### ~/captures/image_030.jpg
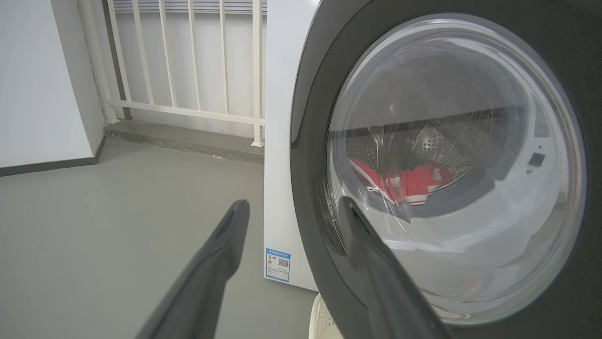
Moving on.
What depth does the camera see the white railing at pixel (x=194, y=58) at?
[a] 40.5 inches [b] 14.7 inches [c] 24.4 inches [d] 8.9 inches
a
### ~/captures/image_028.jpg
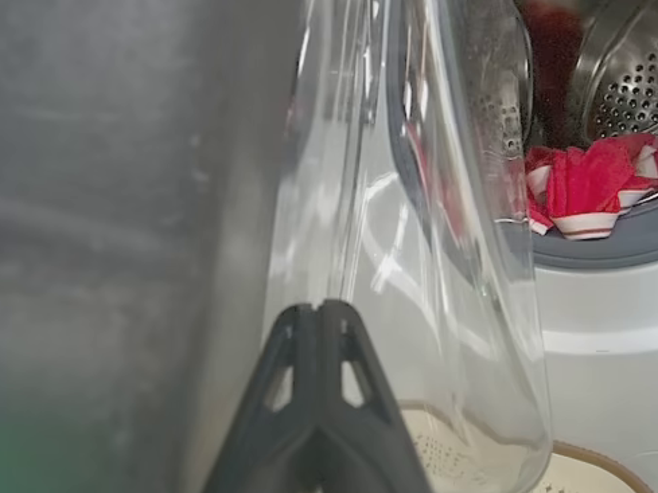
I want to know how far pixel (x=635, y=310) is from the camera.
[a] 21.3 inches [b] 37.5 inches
a
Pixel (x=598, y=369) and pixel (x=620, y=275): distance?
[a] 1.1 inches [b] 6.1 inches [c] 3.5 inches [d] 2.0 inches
c
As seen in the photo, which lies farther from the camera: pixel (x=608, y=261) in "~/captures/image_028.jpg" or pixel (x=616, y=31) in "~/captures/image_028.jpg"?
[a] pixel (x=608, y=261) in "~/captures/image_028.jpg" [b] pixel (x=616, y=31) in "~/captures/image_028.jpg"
b
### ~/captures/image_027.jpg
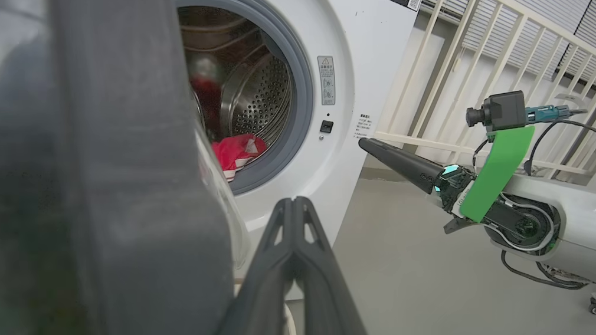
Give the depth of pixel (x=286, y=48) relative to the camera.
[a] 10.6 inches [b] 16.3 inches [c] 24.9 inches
b
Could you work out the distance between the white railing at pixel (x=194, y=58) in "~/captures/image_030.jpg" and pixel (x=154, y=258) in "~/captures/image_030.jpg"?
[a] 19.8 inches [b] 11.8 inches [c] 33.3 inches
c
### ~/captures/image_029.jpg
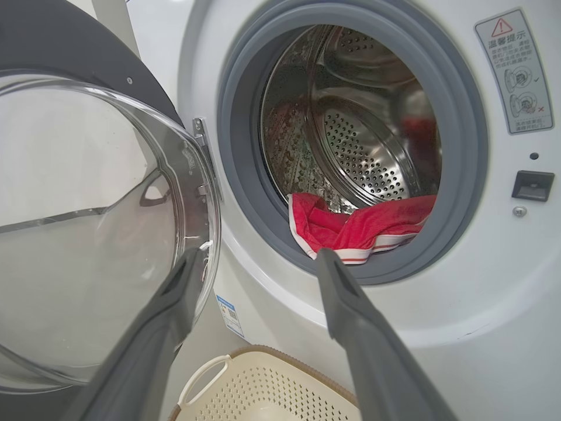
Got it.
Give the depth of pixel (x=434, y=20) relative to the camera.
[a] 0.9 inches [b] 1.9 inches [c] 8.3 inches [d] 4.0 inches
c
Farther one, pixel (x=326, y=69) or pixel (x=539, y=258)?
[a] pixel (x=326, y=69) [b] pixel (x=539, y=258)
a
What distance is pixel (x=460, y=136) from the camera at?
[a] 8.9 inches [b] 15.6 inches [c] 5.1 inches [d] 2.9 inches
a
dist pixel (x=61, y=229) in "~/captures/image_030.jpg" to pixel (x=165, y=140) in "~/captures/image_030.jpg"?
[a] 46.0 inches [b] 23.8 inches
b
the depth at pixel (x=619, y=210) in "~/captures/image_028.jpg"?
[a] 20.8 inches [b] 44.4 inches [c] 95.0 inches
a
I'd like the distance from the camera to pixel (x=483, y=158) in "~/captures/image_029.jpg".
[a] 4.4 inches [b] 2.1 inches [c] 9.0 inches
c
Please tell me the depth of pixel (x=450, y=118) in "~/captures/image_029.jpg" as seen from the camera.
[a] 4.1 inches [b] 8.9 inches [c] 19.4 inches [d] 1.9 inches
b
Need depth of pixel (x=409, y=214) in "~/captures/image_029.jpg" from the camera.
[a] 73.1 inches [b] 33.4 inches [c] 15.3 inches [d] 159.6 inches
c
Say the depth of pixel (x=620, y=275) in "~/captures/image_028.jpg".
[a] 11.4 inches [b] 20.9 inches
b
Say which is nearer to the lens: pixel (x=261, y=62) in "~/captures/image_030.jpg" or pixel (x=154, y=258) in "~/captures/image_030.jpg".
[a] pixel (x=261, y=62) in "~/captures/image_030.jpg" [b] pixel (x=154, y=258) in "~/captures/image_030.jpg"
b
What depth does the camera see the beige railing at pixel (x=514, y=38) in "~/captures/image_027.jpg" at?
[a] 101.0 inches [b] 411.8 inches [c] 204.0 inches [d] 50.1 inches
d
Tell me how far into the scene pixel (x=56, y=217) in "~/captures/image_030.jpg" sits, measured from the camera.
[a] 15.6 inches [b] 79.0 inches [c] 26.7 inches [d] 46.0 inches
c
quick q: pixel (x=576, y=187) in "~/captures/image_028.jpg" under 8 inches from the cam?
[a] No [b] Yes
a
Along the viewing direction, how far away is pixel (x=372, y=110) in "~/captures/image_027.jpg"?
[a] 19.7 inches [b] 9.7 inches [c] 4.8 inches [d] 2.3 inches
a
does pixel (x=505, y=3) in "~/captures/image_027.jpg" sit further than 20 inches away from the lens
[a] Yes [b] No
a
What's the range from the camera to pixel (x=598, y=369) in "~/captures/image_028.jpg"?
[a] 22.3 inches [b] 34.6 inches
a
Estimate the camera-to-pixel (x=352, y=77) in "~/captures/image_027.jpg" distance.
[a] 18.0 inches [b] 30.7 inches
a
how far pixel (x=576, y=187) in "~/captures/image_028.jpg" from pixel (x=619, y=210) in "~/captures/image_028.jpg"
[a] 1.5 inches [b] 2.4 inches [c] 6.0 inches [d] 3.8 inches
a
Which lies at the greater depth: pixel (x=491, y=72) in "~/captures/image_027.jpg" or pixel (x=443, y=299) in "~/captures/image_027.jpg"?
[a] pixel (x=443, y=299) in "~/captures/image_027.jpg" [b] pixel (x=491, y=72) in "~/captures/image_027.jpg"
b
